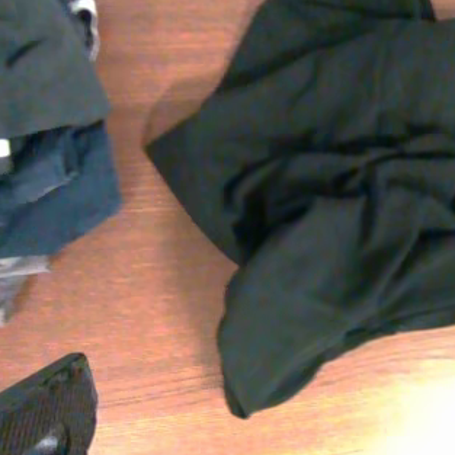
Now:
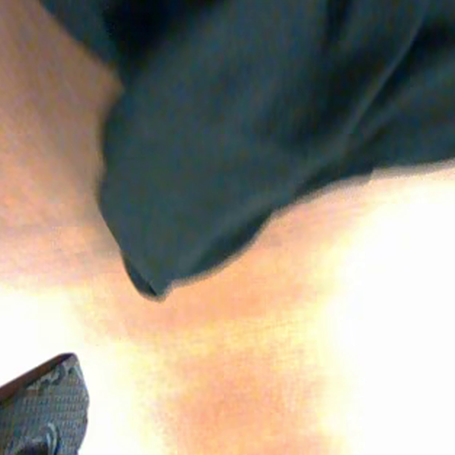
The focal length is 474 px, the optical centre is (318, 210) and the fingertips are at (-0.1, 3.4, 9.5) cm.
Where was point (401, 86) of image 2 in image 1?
[412, 268]
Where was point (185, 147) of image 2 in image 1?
[275, 305]
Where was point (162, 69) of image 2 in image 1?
[265, 258]
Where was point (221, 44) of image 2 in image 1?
[298, 242]
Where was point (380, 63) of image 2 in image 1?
[395, 253]
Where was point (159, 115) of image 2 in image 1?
[258, 283]
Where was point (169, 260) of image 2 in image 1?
[256, 386]
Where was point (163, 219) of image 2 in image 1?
[255, 355]
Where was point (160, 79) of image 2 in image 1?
[264, 264]
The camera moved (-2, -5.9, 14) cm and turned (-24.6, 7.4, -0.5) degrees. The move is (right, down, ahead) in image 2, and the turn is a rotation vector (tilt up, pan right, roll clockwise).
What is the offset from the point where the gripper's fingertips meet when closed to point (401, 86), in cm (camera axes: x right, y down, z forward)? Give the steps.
Same point in image 1: (412, 268)
Lens distortion: small
Corrected for the turn = (412, 268) rotated by (24.6, -7.4, 0.5) degrees = (352, 61)
Parallax in x = 352 - 401 = -49 px
Pixels from centre = 352 - 318 = 34 px
Depth = (focal length * move right - pixels from centre * move ahead) / parallax = (474 * (-2) - 34 * 14) / (-49) = (-948 - 476) / (-49) = -1424 / (-49) = 29.1 cm
Right of the camera = (x - centre x) * depth / focal length = (401 - 318) * 29.1 / 474 = 5.1 cm
Down from the camera = (y - centre y) * depth / focal length = (86 - 210) * 29.1 / 474 = -7.6 cm
From the fingertips = (right, down, depth) - fingertips = (5.1, -7.6, 29.1) - (-0.1, 3.4, 9.5) = (5.2, -11.0, 19.6) cm
Between the fingers? no
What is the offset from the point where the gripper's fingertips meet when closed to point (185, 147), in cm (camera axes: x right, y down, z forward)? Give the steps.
Same point in image 1: (275, 305)
Lens distortion: small
Corrected for the turn = (275, 305) rotated by (24.6, -7.4, 0.5) degrees = (211, 97)
Parallax in y = 97 - 147 = -50 px
Pixels from centre = 97 - 210 = -113 px
Depth = (focal length * move down - pixels from centre * move ahead) / parallax = (474 * (-5.9) - (-113) * 14) / (-50) = (-2796.6 - (-1582)) / (-50) = -1214.6 / (-50) = 24.3 cm
Right of the camera = (x - centre x) * depth / focal length = (185 - 318) * 24.3 / 474 = -6.8 cm
Down from the camera = (y - centre y) * depth / focal length = (147 - 210) * 24.3 / 474 = -3.2 cm
From the fingertips = (right, down, depth) - fingertips = (-6.8, -3.2, 24.3) - (-0.1, 3.4, 9.5) = (-6.7, -6.6, 14.8) cm
Between the fingers? no
